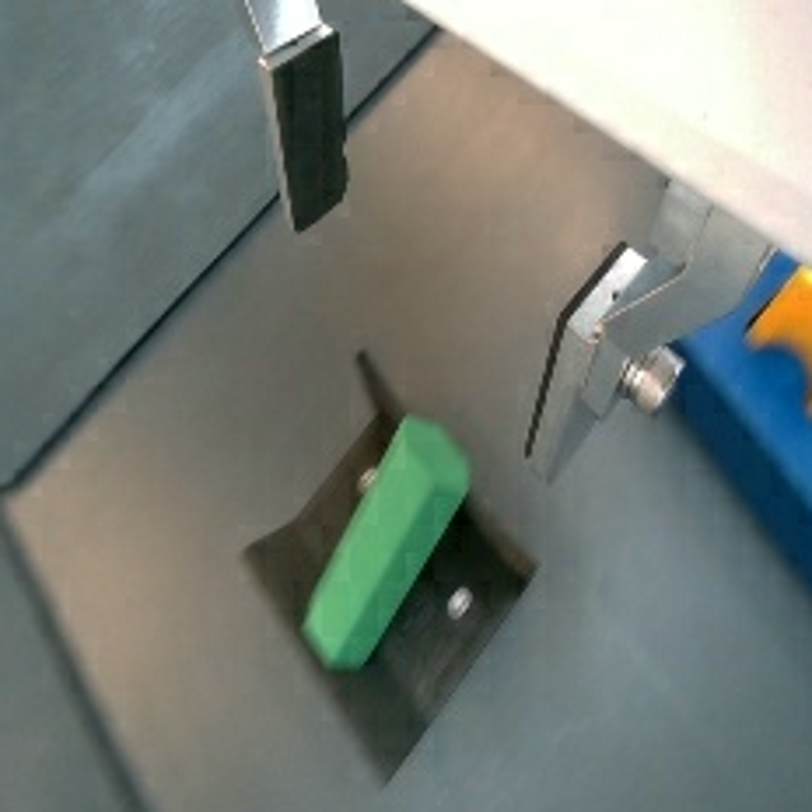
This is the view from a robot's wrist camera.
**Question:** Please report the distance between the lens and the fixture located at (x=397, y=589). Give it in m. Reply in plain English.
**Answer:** From where the picture was taken, the fixture located at (x=397, y=589) is about 0.271 m away.

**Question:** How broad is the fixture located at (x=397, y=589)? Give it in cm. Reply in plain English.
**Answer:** The fixture located at (x=397, y=589) measures 4.1 cm across.

